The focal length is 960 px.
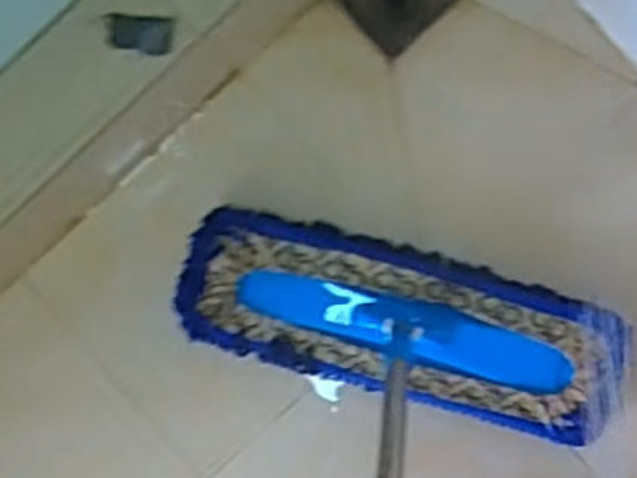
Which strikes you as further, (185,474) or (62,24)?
(185,474)

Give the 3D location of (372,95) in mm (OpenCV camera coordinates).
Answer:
(57, -151, 1006)

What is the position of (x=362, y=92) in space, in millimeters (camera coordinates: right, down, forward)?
(46, -154, 1007)

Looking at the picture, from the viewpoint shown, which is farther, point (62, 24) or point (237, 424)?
point (237, 424)

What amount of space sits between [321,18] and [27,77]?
12.24 inches

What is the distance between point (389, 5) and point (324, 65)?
3.71 inches

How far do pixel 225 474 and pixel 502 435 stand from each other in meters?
0.29

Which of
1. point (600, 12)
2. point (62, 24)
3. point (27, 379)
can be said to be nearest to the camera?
point (62, 24)

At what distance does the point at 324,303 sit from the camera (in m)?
0.97

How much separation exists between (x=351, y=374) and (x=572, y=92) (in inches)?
14.72

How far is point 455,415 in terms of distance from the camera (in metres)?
0.96

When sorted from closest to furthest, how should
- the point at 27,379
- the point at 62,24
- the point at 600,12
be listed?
1. the point at 62,24
2. the point at 600,12
3. the point at 27,379

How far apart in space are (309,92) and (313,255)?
176 millimetres

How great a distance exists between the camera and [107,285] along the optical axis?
3.317ft

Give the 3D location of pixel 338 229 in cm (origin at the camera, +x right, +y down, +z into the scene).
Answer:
(2.1, -1.0, 100.1)

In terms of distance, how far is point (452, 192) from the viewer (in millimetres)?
1008

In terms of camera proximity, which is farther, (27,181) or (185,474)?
(185,474)

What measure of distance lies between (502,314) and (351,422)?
0.20m

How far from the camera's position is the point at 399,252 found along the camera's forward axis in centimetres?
98.2

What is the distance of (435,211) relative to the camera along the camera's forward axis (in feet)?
3.31

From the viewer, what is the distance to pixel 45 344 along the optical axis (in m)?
1.03

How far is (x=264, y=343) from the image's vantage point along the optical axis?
3.211ft

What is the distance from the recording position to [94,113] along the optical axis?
2.748 ft
